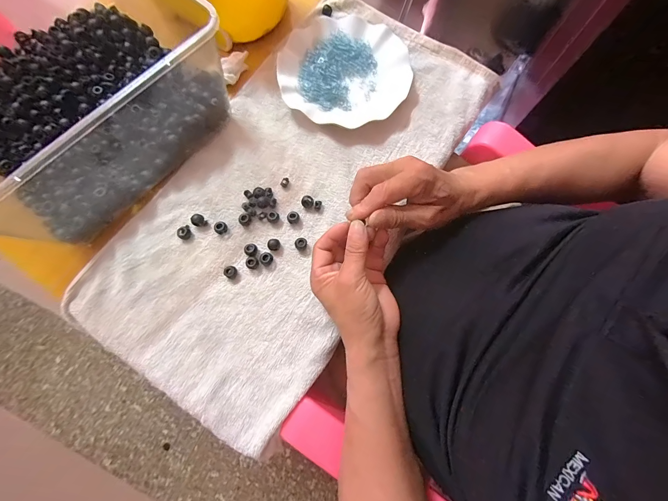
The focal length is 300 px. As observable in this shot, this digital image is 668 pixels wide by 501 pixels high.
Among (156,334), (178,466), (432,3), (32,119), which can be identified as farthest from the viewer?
(432,3)

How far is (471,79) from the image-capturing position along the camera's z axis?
17.30 inches

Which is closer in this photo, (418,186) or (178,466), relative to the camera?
(418,186)

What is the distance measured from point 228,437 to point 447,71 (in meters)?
0.550

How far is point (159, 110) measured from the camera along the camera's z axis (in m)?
0.385

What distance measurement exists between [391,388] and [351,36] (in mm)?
471

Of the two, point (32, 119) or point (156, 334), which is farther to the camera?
point (32, 119)

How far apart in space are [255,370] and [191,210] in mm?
214

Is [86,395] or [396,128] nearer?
[396,128]

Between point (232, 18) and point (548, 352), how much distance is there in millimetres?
516

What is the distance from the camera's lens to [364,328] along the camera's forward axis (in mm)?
275

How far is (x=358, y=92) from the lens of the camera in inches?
16.96

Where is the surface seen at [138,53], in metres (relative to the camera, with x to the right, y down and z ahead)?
(-0.264, -0.266, 0.402)

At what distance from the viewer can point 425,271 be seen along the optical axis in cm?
32.2

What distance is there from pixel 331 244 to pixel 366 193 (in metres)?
0.065

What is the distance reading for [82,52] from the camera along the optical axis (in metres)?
0.396

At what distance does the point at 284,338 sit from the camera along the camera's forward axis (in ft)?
1.127

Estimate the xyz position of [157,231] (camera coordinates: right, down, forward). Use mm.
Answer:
(-221, -24, 372)

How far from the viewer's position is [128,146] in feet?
1.239

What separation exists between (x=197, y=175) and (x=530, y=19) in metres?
1.331

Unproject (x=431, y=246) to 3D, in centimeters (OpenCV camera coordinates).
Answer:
(10.8, -0.4, 33.0)

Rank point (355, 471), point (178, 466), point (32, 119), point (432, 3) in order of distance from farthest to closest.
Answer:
point (432, 3) > point (178, 466) > point (32, 119) > point (355, 471)

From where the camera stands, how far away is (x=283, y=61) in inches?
16.41
